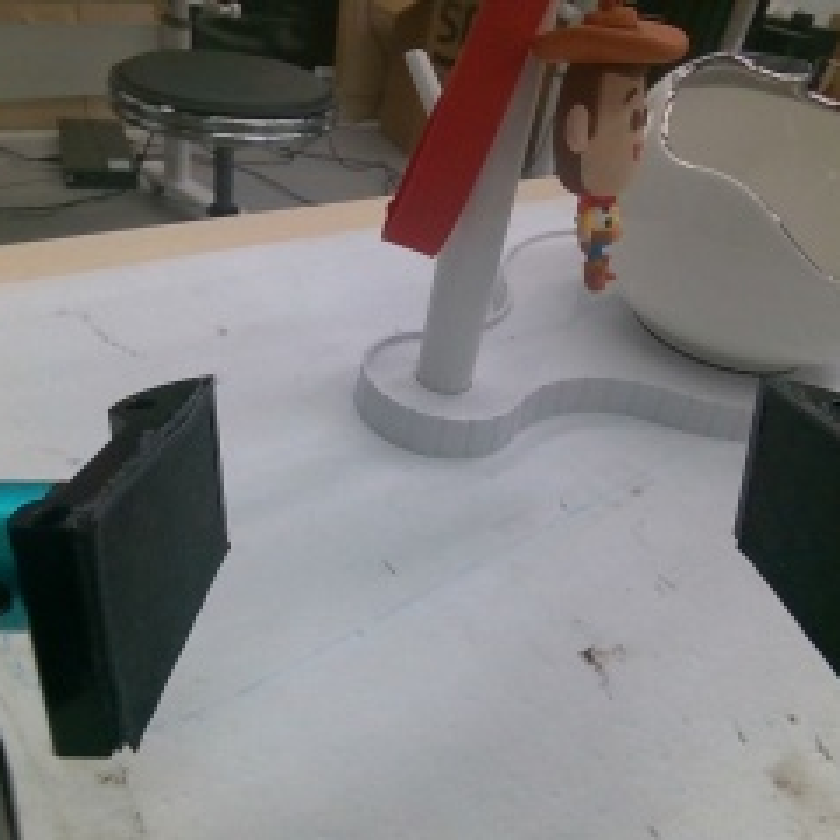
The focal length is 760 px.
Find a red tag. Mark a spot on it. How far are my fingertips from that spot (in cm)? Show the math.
Where the fingertips would meet: at (481, 470), depth ≈ 11.4 cm
Red tag: at (428, 201), depth ≈ 21.4 cm
Ahead = object depth - fingertip depth = 21.4 - 11.4 = 10.0 cm
Right of the fingertips ≈ -0.6 cm
Down from the fingertips ≈ -6.9 cm
Distance = √(ahead² + right² + down²) = √(10.0² + (-0.6)² + (-6.9)²) = 12.2 cm
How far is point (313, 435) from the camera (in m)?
0.253
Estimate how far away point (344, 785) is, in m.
0.158
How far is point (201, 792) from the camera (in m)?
0.152
